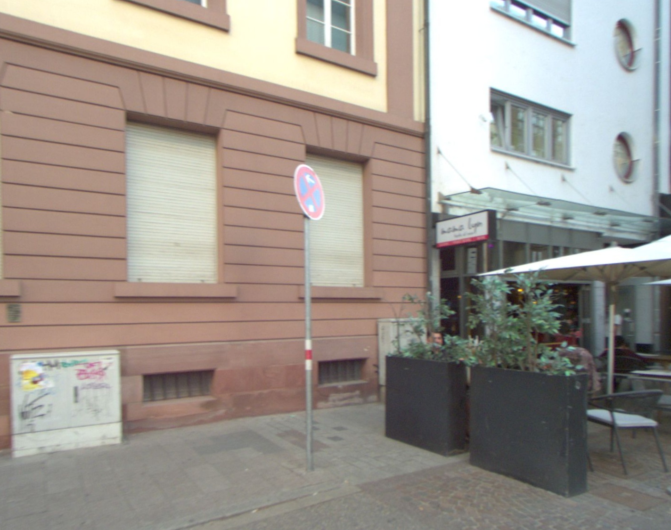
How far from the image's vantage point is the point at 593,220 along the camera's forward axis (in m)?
11.7

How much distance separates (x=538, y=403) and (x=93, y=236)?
16.1ft

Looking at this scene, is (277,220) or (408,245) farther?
(408,245)

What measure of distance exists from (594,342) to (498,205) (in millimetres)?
4650

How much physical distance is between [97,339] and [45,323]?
1.97 ft

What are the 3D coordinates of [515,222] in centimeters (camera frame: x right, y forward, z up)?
(352, 990, 80)

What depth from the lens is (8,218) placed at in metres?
4.27

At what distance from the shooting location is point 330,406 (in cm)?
657

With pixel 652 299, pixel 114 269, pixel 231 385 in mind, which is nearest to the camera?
pixel 114 269

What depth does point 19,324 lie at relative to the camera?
4189 millimetres

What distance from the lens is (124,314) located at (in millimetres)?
4903

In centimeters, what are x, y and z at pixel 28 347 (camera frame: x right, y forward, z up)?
(-346, 419, -90)

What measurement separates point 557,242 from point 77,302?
10121 mm

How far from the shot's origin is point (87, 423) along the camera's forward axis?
4.16 meters

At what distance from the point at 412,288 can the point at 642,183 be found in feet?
28.5

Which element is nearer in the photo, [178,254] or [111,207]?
[111,207]

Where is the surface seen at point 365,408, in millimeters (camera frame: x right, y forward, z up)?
(438, 7009, -2360)

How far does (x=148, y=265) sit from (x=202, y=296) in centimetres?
82

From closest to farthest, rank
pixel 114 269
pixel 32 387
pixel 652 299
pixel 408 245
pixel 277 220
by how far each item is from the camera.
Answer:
pixel 32 387, pixel 114 269, pixel 277 220, pixel 408 245, pixel 652 299

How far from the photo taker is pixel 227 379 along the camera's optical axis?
5585 millimetres

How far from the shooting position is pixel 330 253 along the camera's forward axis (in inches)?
282

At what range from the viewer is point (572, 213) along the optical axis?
1127cm
